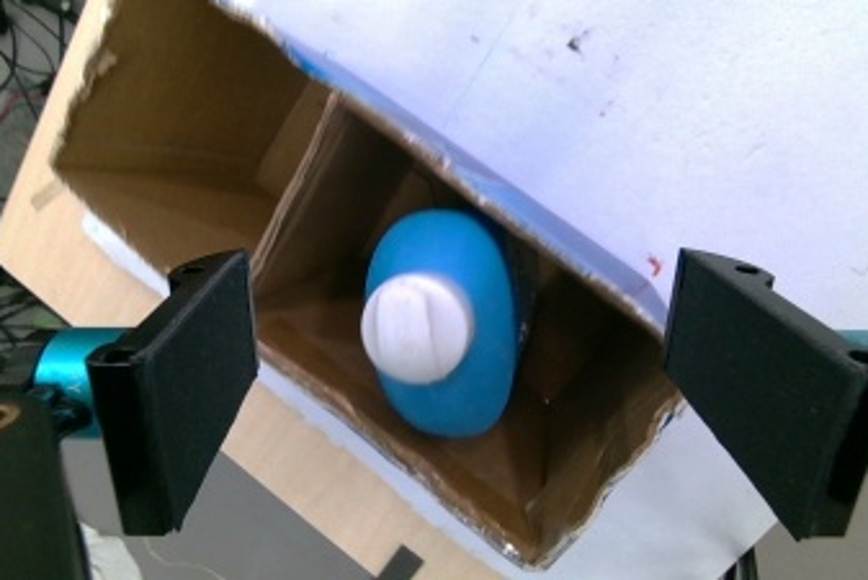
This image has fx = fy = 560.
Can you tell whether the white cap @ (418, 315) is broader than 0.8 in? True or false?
true

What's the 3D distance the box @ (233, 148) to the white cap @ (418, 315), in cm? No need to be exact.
23 cm

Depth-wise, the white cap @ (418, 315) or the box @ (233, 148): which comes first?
the white cap

